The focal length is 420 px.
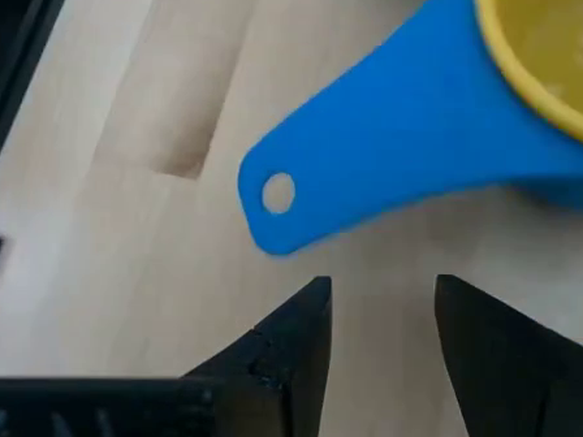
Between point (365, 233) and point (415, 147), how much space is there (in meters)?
0.06

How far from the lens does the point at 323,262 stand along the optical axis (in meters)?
0.13

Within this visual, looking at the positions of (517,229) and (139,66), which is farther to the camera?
(139,66)

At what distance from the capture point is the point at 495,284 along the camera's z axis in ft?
0.38

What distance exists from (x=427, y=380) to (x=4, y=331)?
0.15 meters

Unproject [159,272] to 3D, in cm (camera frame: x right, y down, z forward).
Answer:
(-4.4, 1.8, 15.1)

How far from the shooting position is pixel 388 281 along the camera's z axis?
0.409 ft

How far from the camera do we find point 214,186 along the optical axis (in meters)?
0.15

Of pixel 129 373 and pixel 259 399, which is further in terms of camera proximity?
pixel 129 373

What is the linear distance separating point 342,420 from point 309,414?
0.170 ft

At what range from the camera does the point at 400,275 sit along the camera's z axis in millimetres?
124

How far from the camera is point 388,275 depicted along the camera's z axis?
4.92 inches

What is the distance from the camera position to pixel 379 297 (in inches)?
4.90

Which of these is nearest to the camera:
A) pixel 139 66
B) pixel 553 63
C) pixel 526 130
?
pixel 526 130

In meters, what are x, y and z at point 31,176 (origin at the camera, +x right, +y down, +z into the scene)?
(-0.102, -0.017, 0.181)

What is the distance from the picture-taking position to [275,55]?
158 millimetres

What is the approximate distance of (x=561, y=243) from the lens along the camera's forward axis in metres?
0.11

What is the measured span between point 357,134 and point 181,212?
86 mm

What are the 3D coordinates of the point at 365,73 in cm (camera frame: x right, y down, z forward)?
(1.6, -3.1, 8.9)

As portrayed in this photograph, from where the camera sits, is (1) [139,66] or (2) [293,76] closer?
(2) [293,76]

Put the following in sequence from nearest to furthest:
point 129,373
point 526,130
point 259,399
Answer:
point 259,399 < point 526,130 < point 129,373

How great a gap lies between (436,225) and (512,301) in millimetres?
30

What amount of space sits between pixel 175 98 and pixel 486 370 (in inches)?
5.67
